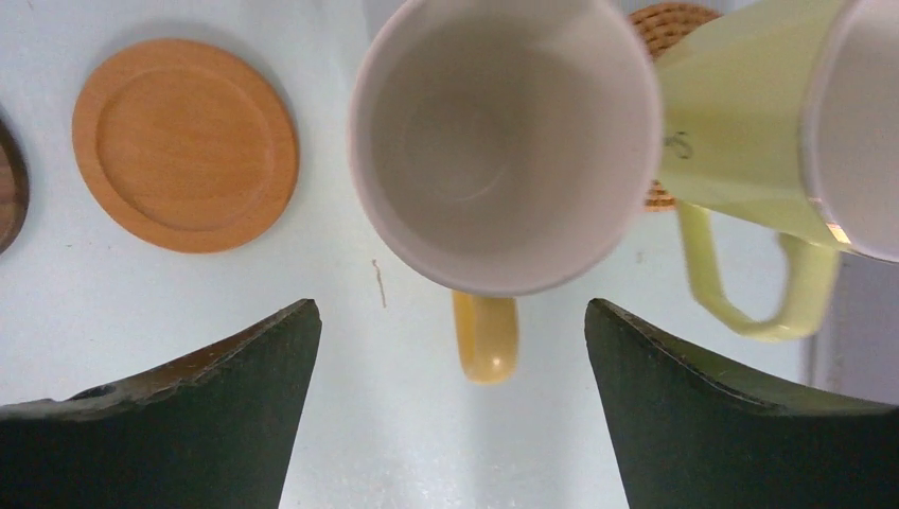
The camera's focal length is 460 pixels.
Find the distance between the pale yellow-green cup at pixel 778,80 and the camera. 12.0 centimeters
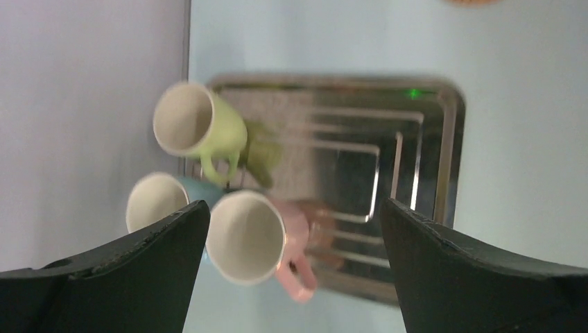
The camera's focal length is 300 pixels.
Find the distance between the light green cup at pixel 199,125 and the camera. 40.0 centimeters
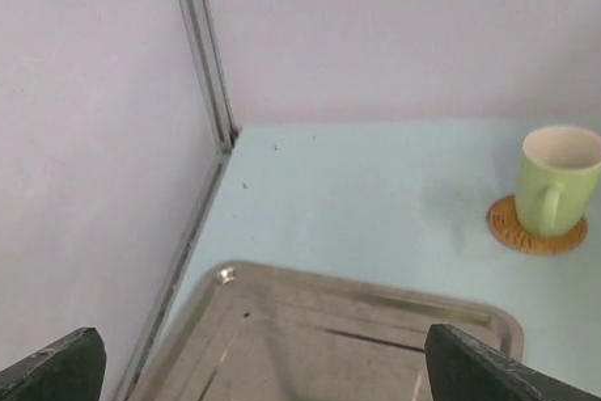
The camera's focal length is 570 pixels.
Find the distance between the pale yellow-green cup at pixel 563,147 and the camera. 60.3 centimeters
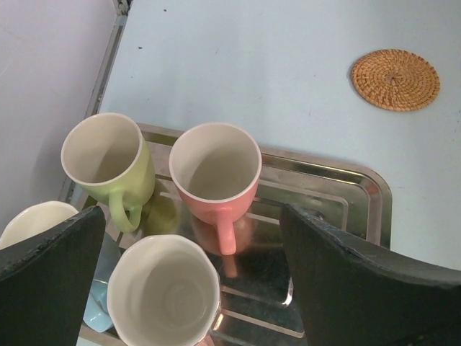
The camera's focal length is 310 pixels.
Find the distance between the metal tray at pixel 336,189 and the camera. 35.5 centimeters
